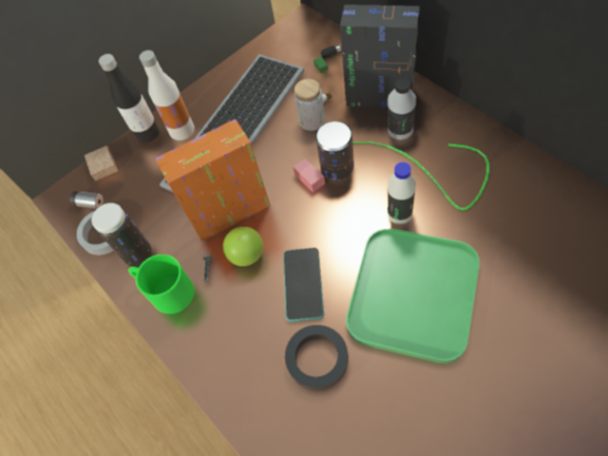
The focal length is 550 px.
distance between the mug near (161, 280) and the tray near (414, 294) - 0.499 m
measured depth of the tray near (414, 294) - 1.024 m
the mug near (161, 280) camera distance - 1.101 m
